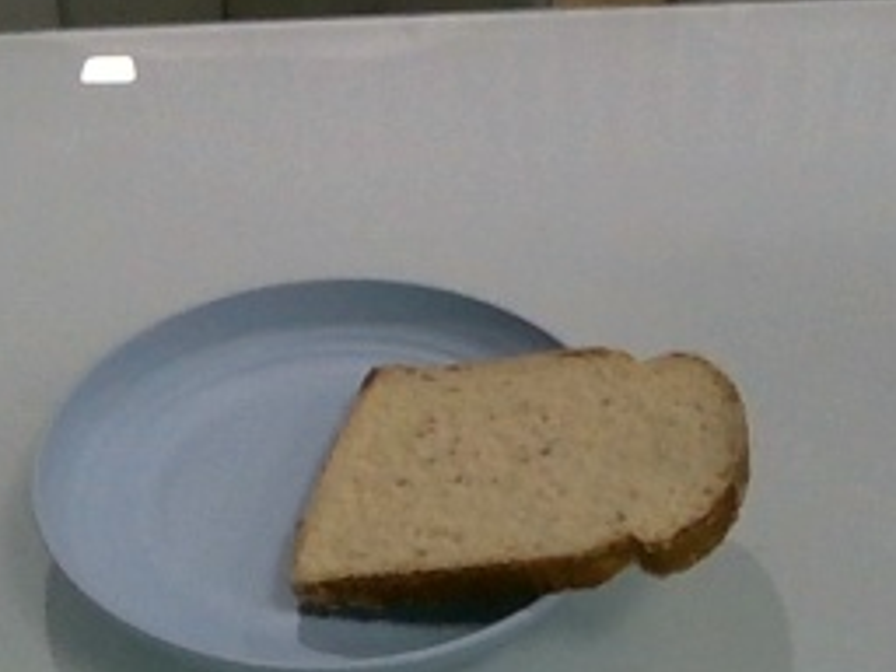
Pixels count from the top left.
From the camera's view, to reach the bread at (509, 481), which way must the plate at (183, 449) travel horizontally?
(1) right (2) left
1
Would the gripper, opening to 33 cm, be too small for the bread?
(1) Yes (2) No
2
